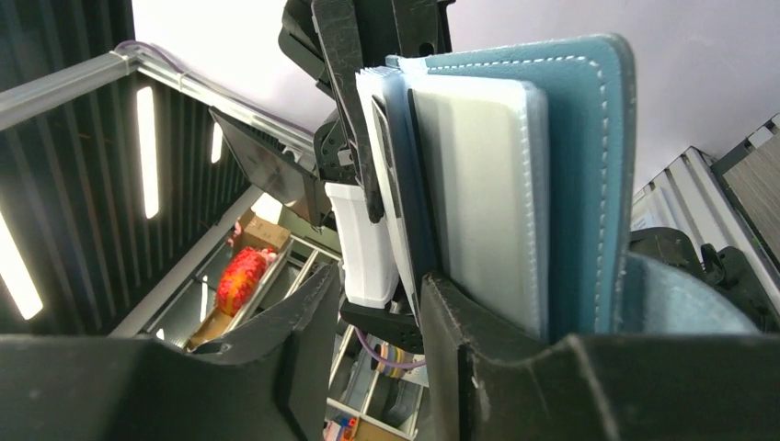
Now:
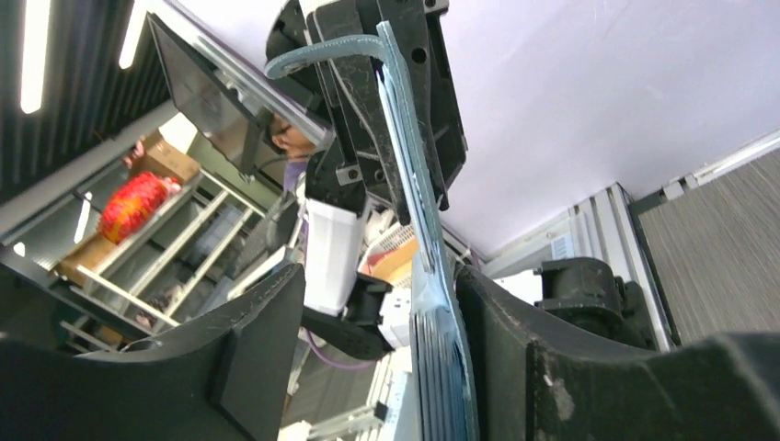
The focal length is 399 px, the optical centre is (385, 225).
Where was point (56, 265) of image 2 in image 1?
[187, 343]
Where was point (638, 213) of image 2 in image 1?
[723, 172]
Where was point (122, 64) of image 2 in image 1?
[213, 159]
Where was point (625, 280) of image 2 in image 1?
[719, 247]
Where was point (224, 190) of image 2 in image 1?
[315, 250]
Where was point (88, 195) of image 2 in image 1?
[205, 277]
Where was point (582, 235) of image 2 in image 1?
[663, 211]
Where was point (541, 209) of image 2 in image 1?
hidden
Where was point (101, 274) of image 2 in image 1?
hidden
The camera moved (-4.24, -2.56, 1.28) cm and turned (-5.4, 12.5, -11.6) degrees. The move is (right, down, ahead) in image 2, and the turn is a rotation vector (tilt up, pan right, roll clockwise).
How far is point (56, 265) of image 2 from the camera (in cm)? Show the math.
Match in image 1: (187, 343)
Lens distortion: small
Without the rotation = (187, 343) rotated by (5.4, -12.5, 11.6) degrees = (49, 261)
Shift in x = 49 − 56 = -7 px, too small to triangulate
Depth by eye ≈ 312.0 cm
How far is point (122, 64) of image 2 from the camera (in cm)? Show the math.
Match in image 1: (213, 159)
Lens distortion: small
Without the rotation = (213, 159) rotated by (5.4, -12.5, 11.6) degrees = (116, 60)
Shift in x = 116 − 122 = -6 px, too small to triangulate
Depth by eye ≈ 332.0 cm
